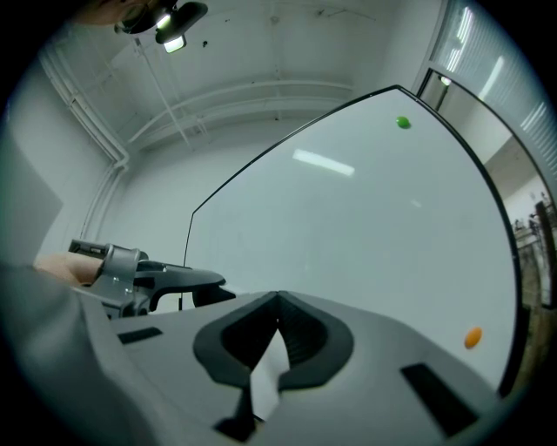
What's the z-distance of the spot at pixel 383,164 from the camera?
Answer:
19.6 cm
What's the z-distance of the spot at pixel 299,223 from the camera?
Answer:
27.7 cm
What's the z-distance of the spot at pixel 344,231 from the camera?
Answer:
21.4 cm
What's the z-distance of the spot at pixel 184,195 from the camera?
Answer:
128.3 cm
